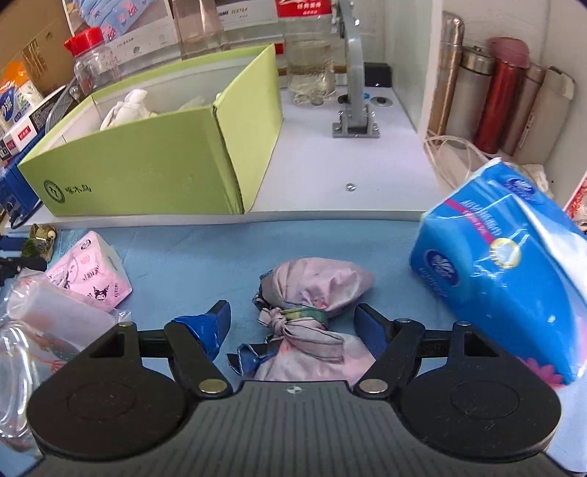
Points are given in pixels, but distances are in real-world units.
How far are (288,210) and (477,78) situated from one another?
398mm

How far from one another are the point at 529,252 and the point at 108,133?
0.271m

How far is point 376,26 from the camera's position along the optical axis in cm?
31.3

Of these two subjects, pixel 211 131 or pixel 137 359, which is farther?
pixel 211 131

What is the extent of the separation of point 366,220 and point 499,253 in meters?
0.106

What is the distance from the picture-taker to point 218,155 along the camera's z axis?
6.24 inches

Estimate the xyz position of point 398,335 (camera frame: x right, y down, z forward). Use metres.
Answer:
(0.033, 0.031, 0.080)

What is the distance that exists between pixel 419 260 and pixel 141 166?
19.9cm

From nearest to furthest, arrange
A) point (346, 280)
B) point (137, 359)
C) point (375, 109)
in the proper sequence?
point (137, 359) → point (346, 280) → point (375, 109)

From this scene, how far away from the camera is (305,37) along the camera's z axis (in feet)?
0.778

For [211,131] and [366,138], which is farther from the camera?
[366,138]

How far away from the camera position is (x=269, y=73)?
0.220 meters

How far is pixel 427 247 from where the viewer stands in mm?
143

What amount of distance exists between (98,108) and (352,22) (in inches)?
13.87

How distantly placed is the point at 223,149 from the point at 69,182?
0.585 ft

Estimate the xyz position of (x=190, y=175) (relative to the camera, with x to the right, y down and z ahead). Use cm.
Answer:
(-7.1, -4.4, 17.4)

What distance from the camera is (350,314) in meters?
0.152

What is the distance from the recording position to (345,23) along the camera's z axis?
0.199 m

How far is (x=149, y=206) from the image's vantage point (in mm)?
208

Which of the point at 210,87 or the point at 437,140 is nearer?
the point at 210,87

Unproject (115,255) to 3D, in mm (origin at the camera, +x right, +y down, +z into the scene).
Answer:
(-158, 14, 204)

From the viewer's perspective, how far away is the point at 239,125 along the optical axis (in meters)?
0.169

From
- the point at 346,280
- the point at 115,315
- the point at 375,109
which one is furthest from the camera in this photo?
the point at 375,109
